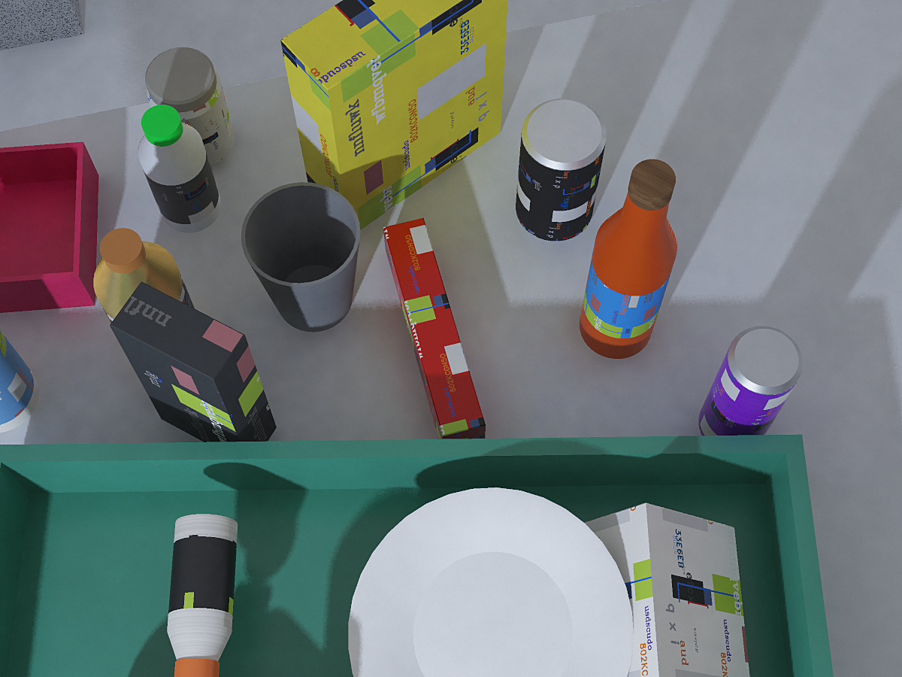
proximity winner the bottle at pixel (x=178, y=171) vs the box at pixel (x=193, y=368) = The box
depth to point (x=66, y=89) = 218.4 centimeters
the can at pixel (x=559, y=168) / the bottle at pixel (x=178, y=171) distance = 30.0 centimeters
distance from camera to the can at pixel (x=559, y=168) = 102.6 centimeters
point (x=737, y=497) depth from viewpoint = 103.6 centimeters
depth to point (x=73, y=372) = 108.5 centimeters
